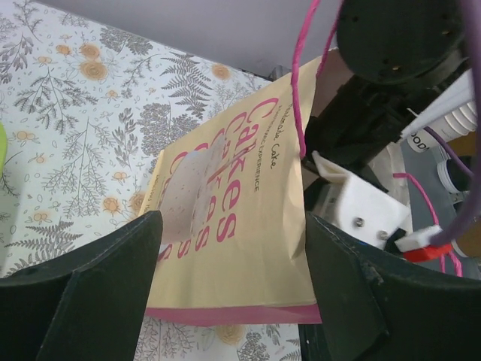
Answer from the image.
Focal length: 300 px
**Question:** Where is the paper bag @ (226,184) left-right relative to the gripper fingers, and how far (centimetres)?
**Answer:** 0.5 left

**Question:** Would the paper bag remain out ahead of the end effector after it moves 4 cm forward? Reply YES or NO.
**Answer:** YES.

